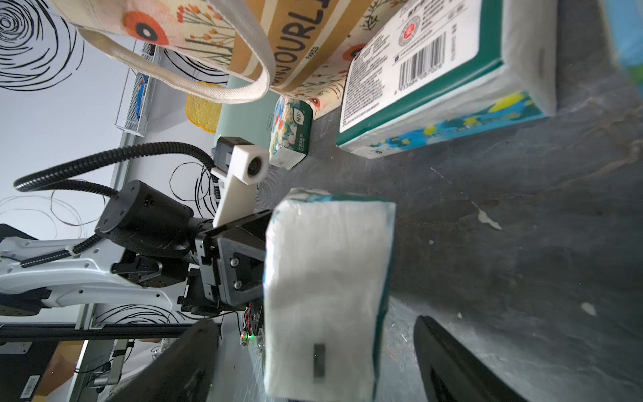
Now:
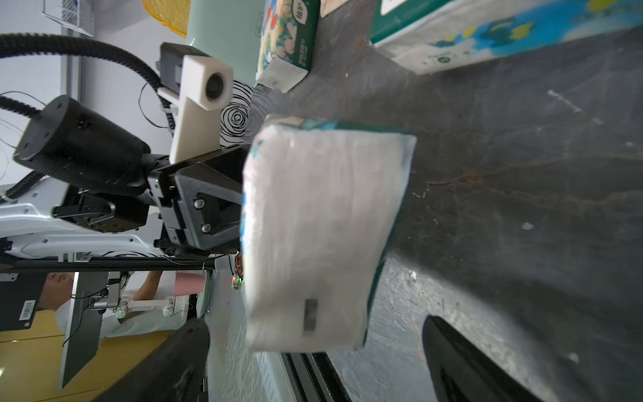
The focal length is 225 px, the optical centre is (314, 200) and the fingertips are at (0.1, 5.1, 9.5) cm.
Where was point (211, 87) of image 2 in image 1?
[252, 167]
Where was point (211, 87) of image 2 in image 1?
[251, 167]
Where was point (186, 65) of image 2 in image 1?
[235, 152]
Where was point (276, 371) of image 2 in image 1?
out of view
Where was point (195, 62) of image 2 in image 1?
[242, 150]
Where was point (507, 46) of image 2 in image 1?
[404, 146]
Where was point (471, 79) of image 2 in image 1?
[397, 161]
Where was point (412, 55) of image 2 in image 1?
[361, 150]
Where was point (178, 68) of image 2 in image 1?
[228, 154]
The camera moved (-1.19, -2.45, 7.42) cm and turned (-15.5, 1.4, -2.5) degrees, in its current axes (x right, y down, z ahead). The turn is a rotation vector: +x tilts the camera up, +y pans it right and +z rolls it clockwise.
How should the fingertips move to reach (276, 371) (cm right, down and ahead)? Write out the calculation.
Same point in image 1: out of view, so can't triangulate
Estimated depth ≈ 28.5 cm
Right of the camera ≈ -4.9 cm
Down from the camera ≈ 20.3 cm
From the fingertips = (right, down, depth) − fingertips = (-4.9, 20.3, 28.5) − (0.1, 5.1, 9.5) = (-5.0, 15.2, 19.0) cm
Would the fingertips close on that exact spot? no
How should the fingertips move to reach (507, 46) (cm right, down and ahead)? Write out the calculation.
Same point in image 1: (404, 146)
Lens distortion: small
Without the rotation = (404, 146) rotated by (15.5, -1.4, 2.5) degrees = (411, 81)
Disparity in x = 411 − 507 = -96 px
Pixels from centre = 411 − 314 = 97 px
Depth = (focal length × move right − pixels from centre × move ahead) ÷ disparity = (225 × (-1.19) − 97 × 7.42) ÷ (-96) = (-267.75 − 719.74) ÷ (-96) = -987.49 ÷ (-96) = 10.3 cm
Right of the camera ≈ 8.9 cm
Down from the camera ≈ -6.6 cm
From the fingertips = (right, down, depth) − fingertips = (8.9, -6.6, 10.3) − (0.1, 5.1, 9.5) = (8.8, -11.7, 0.8) cm
Would the fingertips close on that exact spot? no
